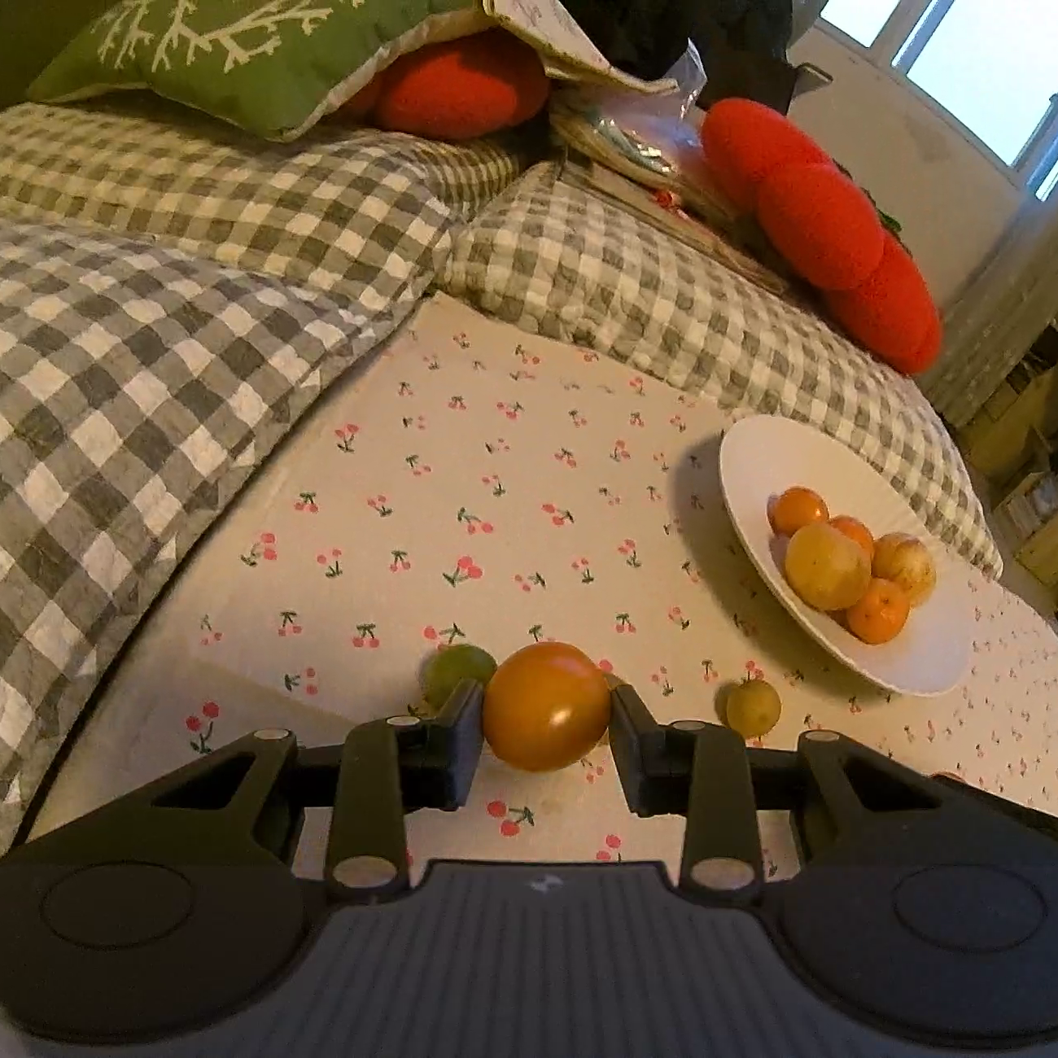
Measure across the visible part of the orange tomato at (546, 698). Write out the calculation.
Real size ≈ 3.2 cm
Endpoints: (541, 772), (551, 642)
Size in the image = √((551 − 541)² + (772 − 642)²) = 130 px
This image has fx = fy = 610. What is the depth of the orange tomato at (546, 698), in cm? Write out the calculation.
Depth = focal length × real size ÷ size in the image = 610 × 3.2 ÷ 130 = 15.0 cm
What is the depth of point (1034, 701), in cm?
41.8
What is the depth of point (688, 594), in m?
0.307
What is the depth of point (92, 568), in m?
0.156
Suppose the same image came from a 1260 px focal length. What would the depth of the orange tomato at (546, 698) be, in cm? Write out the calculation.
Depth = focal length × real size ÷ size in the image = 1260 × 3.2 ÷ 130 = 31.0 cm
